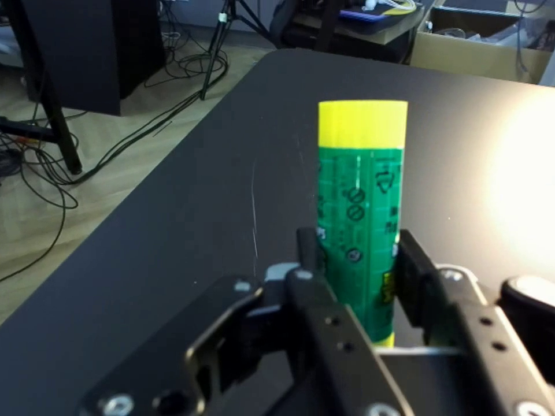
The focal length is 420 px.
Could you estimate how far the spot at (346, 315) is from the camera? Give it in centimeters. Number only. 9.9
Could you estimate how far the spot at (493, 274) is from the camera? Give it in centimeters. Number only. 39.8
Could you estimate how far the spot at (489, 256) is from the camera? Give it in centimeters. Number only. 41.5
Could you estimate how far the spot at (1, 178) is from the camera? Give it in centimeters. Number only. 174.0
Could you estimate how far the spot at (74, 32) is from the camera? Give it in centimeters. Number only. 196.6
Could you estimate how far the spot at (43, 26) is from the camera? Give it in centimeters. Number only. 197.1
